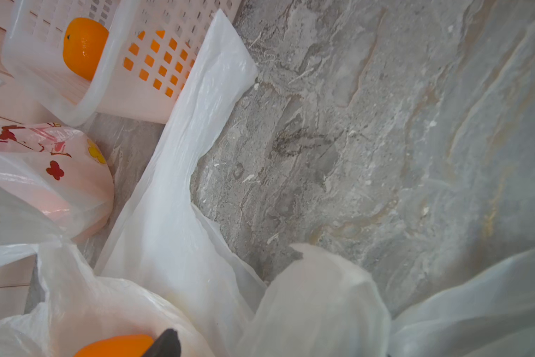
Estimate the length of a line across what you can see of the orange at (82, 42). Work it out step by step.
Physical size: about 7.2 cm
Opposite edges: (73, 71), (91, 19)
Apparent size = sqrt((91 - 73)^2 + (71 - 19)^2) = 55 px
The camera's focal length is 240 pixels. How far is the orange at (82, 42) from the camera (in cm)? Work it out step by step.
Depth = focal length * physical size / apparent size = 240 * 7.2 / 55 = 31.4 cm
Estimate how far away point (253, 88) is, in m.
0.217
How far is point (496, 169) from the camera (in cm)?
12.5
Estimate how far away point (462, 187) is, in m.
0.131
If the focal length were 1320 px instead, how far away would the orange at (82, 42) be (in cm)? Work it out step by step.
Depth = focal length * physical size / apparent size = 1320 * 7.2 / 55 = 172.8 cm
